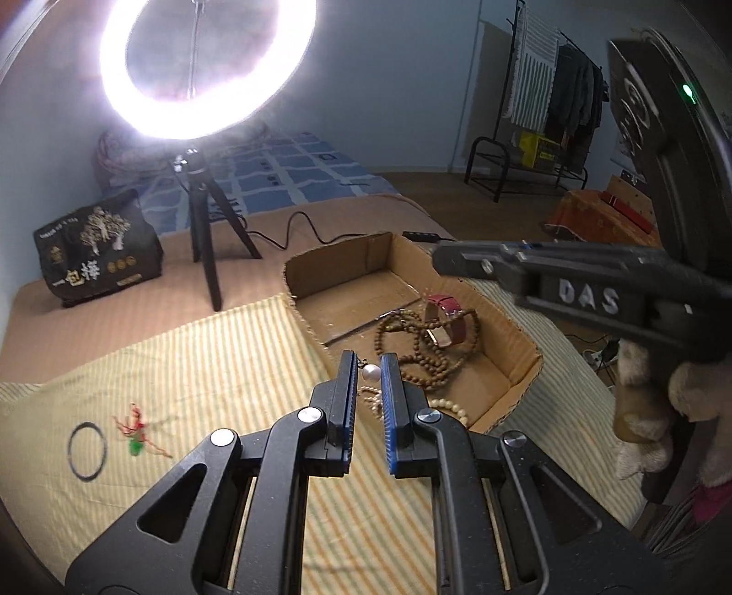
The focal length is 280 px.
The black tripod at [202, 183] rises 17cm from the bed.
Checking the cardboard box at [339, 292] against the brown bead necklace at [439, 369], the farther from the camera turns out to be the cardboard box.
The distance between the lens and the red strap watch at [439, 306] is 28cm.
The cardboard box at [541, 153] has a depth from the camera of 163cm.
